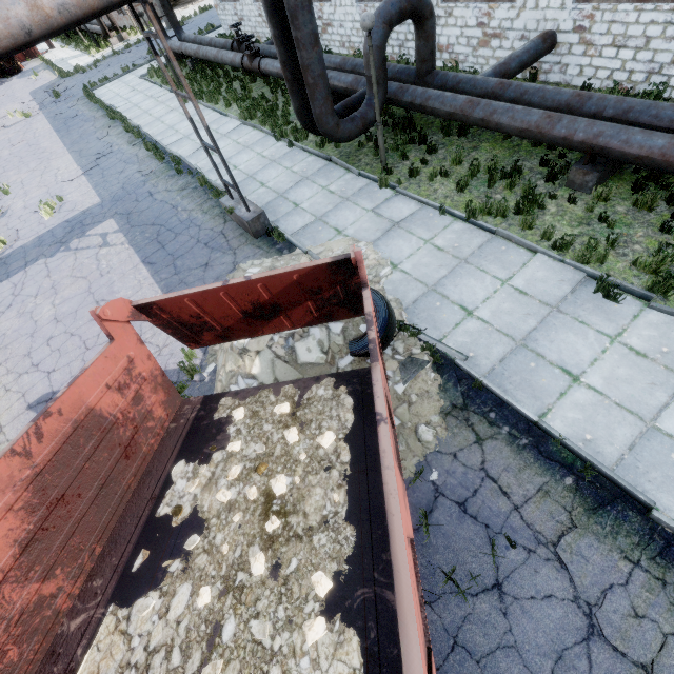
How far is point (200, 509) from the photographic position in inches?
133

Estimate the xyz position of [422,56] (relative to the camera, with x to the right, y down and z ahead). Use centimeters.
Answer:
(243, -796, 955)

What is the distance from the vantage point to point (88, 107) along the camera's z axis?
21203 mm

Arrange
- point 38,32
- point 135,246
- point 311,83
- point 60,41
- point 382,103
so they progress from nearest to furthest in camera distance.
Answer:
point 38,32 < point 311,83 < point 382,103 < point 135,246 < point 60,41

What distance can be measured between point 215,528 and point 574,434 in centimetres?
489

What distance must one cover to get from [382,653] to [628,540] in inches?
147

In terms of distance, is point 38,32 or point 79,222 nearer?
point 38,32

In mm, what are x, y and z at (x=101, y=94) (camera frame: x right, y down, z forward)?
(-15693, -16185, 22469)

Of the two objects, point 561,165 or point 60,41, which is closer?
point 561,165

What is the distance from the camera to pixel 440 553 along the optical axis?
441cm

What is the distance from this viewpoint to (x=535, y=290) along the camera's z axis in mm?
6359

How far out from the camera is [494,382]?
219 inches

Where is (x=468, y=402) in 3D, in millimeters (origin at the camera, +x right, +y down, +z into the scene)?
(2125, 1067, 5461)

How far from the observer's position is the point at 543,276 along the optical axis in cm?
645

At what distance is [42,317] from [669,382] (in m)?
14.0

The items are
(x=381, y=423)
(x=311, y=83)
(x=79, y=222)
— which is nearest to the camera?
(x=381, y=423)

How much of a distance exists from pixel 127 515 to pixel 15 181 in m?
20.9

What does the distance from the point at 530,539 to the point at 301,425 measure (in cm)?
328

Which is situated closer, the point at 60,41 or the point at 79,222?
the point at 79,222

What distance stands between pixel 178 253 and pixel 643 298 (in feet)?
35.3

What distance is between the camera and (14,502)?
8.77 ft

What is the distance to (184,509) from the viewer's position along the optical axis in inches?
135

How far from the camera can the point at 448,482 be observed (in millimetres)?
4875
